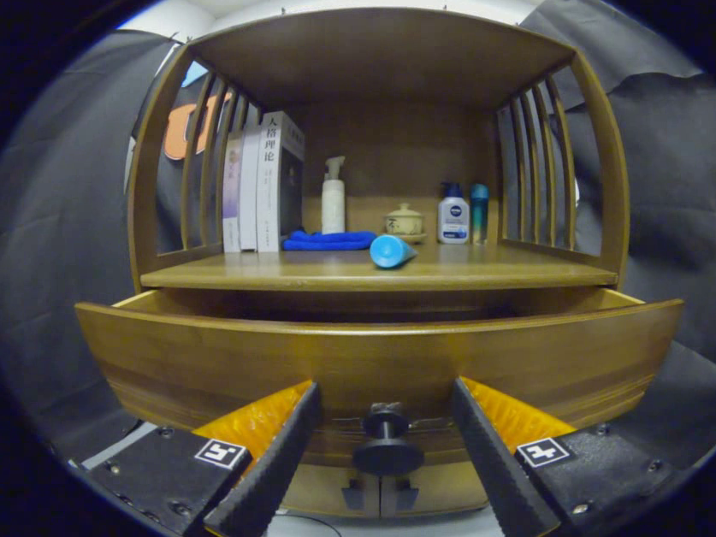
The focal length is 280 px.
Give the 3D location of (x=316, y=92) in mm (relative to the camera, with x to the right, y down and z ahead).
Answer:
(-97, -406, 441)

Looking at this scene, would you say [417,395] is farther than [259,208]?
No

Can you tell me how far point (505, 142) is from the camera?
45.0 cm

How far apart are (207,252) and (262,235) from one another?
0.094 metres

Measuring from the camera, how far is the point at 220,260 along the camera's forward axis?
0.343 metres

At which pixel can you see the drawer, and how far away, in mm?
(380, 366), 132 mm

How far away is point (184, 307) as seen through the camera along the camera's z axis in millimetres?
267

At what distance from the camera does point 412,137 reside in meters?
0.501

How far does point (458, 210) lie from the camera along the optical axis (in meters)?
0.490

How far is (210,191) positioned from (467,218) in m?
0.461

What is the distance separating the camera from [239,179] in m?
0.394

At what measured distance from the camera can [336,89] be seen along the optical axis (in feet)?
1.412

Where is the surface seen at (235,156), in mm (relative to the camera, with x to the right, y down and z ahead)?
(-206, -211, 385)

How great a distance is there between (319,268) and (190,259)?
0.704ft

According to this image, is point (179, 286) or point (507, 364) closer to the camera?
point (507, 364)

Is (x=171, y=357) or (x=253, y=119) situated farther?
(x=253, y=119)

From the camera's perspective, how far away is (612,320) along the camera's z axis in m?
0.117
